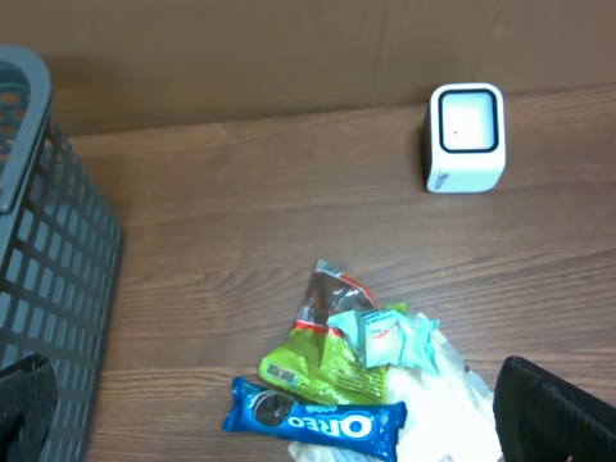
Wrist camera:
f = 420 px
### Which side of the blue Oreo pack are the jaws on in the picture, left or right?
left

### In what sideways direction, relative to this photo, does the snack bag at (313, 367) have to be moved to line up with the gripper?
left

### what side of the barcode is the gripper on, horizontally speaking, in this image?
left

